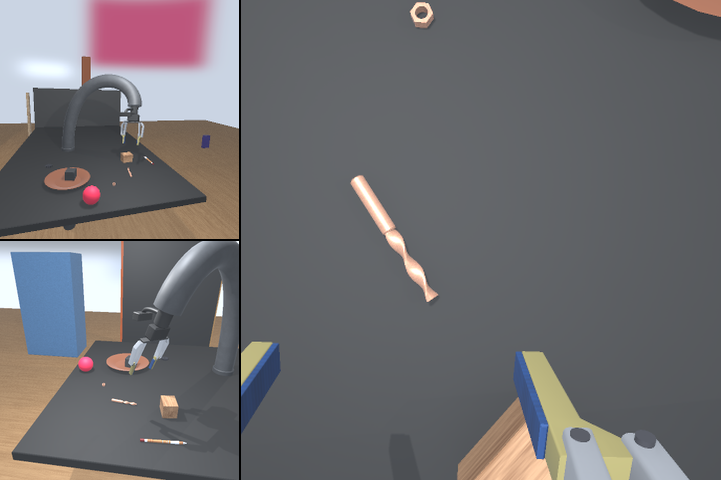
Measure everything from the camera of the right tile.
<question>Does the TCP fall short of the drill bit after 0.2 m along its heading? (Y/N)</question>
<answer>N.</answer>
<question>Does the TCP fall short of the block after 0.034 m along its heading? (Y/N)</question>
<answer>Y.</answer>
<question>Does the TCP fall short of the nut after 0.08 m along its heading? (Y/N)</question>
<answer>Y.</answer>
<question>For the next grasp on the block, shift left or shift right?</question>
<answer>Right.</answer>
<question>How far should the fingers shift up or down, in the wrist frame, to be in line with the nut? Round it.</question>
<answer>0.14 m up.</answer>
